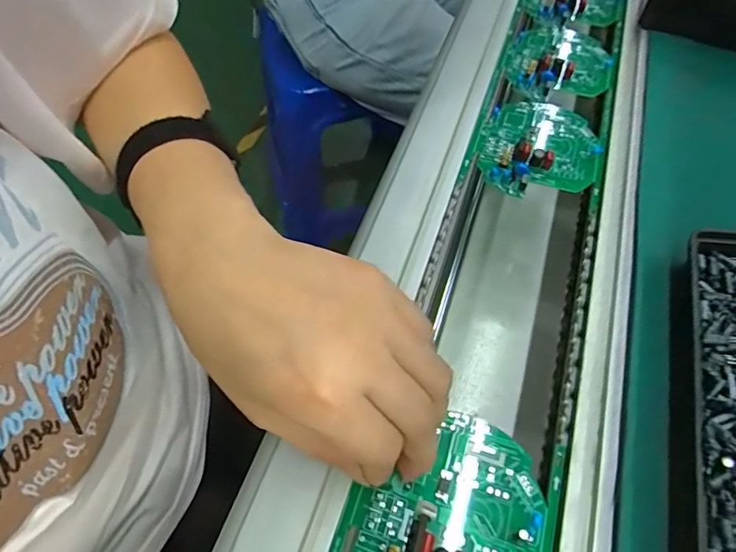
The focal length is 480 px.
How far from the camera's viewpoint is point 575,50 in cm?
41.4

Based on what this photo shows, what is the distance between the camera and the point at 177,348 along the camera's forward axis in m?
0.330

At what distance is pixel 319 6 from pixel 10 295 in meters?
0.641

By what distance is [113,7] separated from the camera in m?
0.253

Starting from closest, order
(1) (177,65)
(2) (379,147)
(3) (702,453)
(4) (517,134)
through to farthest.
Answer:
(3) (702,453), (1) (177,65), (4) (517,134), (2) (379,147)

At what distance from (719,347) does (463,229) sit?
230 mm

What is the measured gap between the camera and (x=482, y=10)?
1.836ft

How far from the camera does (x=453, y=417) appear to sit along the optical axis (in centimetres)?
24.9

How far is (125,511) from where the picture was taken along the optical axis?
29.3 centimetres

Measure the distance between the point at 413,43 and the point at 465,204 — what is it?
1.260 feet

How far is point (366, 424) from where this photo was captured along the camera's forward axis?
7.00 inches

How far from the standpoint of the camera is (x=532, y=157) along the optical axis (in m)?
0.336

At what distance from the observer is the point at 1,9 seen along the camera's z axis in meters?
0.210

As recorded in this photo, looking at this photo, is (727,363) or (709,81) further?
(709,81)

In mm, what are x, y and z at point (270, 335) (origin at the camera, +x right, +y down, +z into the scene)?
(-36, 22, 176)

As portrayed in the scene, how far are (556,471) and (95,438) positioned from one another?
0.230 metres

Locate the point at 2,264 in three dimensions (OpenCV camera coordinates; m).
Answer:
(-0.138, -0.004, 0.181)

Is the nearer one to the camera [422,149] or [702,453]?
[702,453]

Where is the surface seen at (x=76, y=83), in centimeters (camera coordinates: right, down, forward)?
(-16.1, -10.6, 26.5)

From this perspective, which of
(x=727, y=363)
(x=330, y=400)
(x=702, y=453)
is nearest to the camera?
(x=330, y=400)

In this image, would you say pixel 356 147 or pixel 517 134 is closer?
pixel 517 134

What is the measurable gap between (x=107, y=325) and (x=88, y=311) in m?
0.016

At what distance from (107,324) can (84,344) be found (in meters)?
0.020
